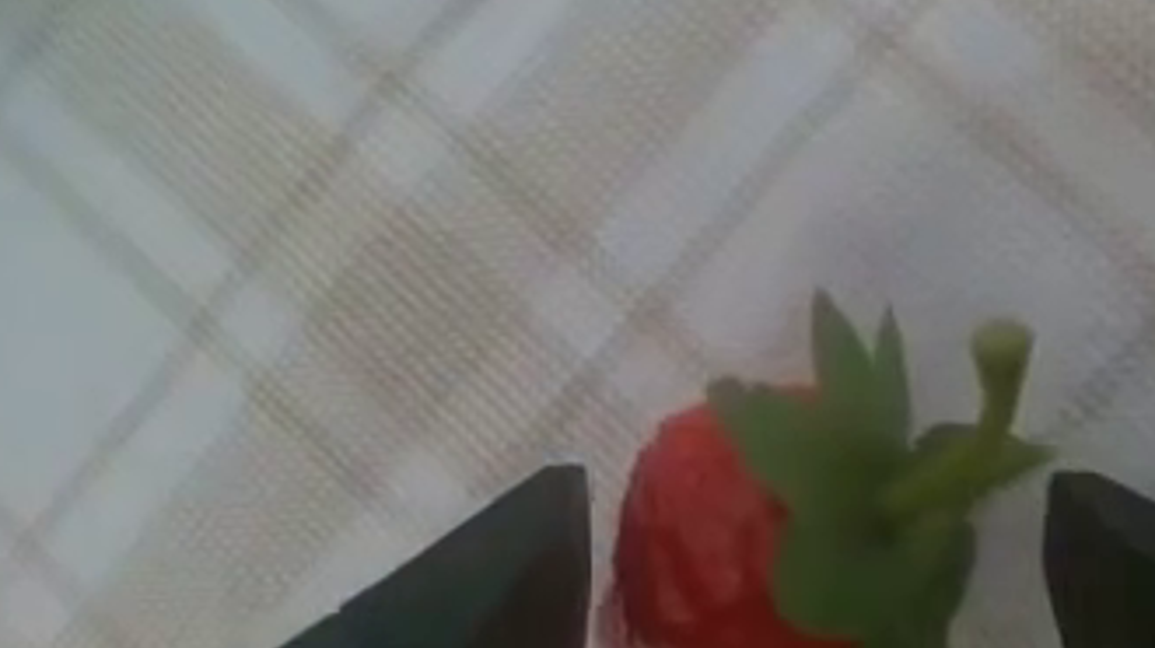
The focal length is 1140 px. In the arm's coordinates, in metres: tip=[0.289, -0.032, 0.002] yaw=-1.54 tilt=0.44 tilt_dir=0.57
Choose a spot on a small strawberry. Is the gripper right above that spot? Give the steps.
Small strawberry: at (785, 576)
Going straight down, the gripper lands at: (835, 538)
Offset right in the image ≈ -0.003 m
Offset up in the image ≈ -0.003 m
Image right, in the arm's axes = (cos(yaw), sin(yaw)) = (cos(-1.54), sin(-1.54)) = (0.031, -1.000)
Image up, in the arm's axes = (-sin(yaw), cos(yaw)) = (1.000, 0.031)
Move = offset right × image right + offset up × image up = -0.003 × (0.031, -1.000) + (-0.003) × (1.000, 0.031) = (-0.003, 0.003) m
New position = tip + move = (0.289, -0.032) + (-0.003, 0.003) = (0.286, -0.029) m
Length of the move = √((-0.003)² + 0.003²) = 0.004 m
Lined up (within 0.02 m)? 0.004 < 0.02, so yes
